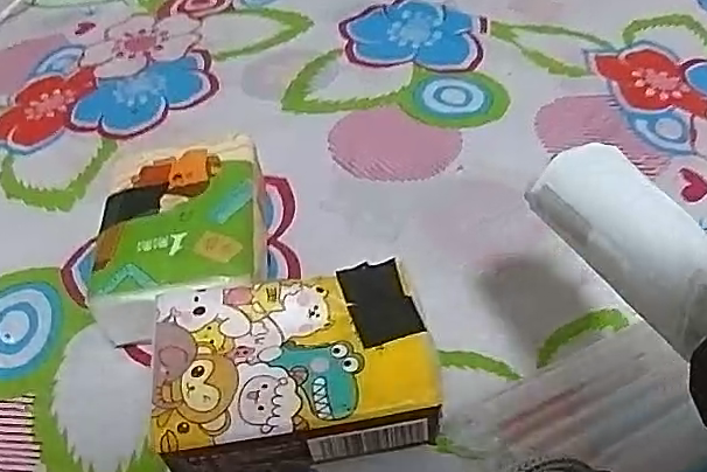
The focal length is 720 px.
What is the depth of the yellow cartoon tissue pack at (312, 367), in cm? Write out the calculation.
True size: about 7.3 cm
Edge pixels: (152, 391), (434, 350)
Size in the image = sqrt((434 - 152)^2 + (391 - 350)^2) = 285 px
Depth = focal length * true size / size in the image = 720 * 7.3 / 285 = 18.4 cm
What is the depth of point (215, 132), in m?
0.29
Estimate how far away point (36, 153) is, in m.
0.28
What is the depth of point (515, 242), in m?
0.24
